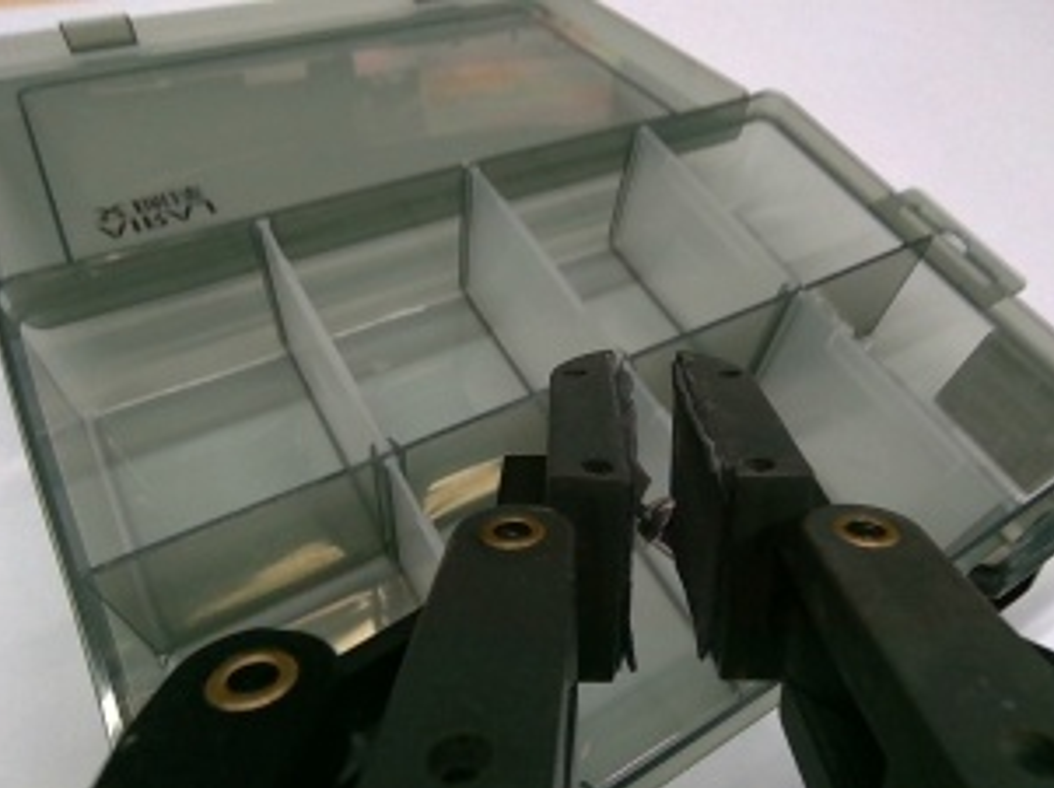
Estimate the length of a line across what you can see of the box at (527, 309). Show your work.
Physical span ≈ 21.4 cm
Endpoints: (13, 391), (975, 239)
Apparent span = √((975 − 13)² + (391 − 239)²) = 974 px
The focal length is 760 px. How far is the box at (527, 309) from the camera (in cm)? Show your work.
Distance from the camera = focal length × physical span / apparent span = 760 × 21.4 / 974 = 16.7 cm
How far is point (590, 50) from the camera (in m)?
0.28
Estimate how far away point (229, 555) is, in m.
0.13
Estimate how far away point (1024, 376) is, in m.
0.18
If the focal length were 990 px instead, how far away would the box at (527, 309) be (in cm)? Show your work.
Distance from the camera = focal length × physical span / apparent span = 990 × 21.4 / 974 = 21.8 cm
